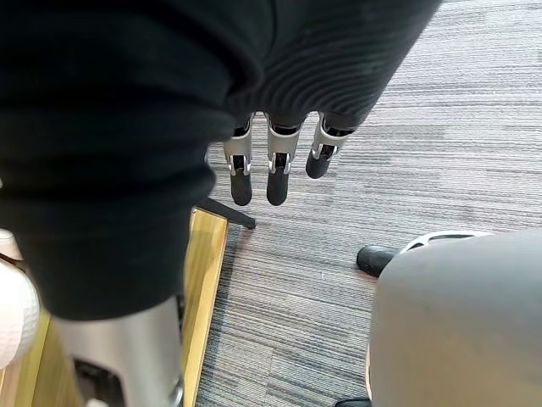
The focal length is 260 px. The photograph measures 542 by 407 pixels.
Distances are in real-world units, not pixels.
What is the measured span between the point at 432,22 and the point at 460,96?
0.199 metres

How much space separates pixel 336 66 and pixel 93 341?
3.15 inches

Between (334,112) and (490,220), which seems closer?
(334,112)

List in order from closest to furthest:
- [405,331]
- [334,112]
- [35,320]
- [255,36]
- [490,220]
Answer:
[255,36] < [334,112] < [405,331] < [35,320] < [490,220]

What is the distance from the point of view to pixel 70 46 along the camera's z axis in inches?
1.39

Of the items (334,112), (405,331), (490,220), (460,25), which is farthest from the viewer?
(460,25)

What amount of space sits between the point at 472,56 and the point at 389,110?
195 mm

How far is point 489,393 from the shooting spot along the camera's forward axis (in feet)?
0.300

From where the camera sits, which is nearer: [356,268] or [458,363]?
[458,363]

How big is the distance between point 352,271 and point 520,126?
433mm

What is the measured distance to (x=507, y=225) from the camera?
47.4 cm

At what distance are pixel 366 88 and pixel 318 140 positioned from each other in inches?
2.49

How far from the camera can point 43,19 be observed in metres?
0.033

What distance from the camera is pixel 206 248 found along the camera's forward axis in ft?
1.879

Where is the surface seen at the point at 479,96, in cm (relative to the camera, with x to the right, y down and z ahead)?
(44.8, -24.1, 52.6)

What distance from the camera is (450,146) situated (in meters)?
0.530

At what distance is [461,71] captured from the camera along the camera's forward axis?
547 millimetres

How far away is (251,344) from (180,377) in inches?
23.36

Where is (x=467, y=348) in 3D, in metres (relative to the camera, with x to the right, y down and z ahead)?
(0.082, 0.055, 0.102)

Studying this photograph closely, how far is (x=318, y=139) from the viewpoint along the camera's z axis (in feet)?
0.447

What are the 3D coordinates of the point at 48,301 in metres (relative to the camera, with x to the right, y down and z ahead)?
(-0.042, 0.017, 0.050)

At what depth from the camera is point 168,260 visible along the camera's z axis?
5.5 centimetres

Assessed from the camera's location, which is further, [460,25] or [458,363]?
[460,25]
